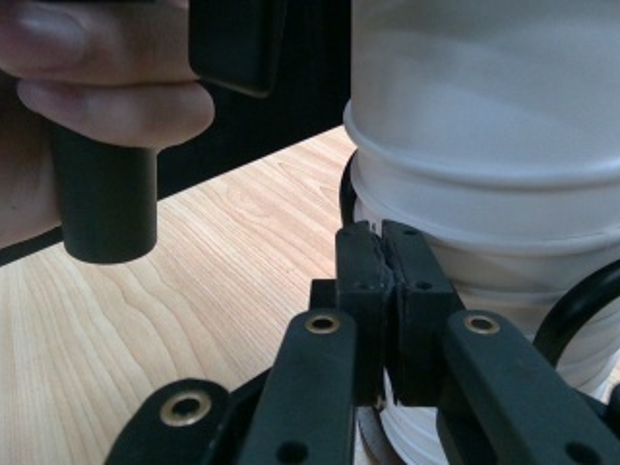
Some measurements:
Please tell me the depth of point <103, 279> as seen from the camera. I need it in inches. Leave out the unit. 12.8
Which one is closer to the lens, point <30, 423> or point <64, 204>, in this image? point <64, 204>
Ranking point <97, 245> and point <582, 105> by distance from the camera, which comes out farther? point <97, 245>
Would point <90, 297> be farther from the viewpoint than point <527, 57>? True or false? true
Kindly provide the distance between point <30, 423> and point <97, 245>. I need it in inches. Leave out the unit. 6.8
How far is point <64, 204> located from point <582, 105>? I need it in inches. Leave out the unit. 4.9
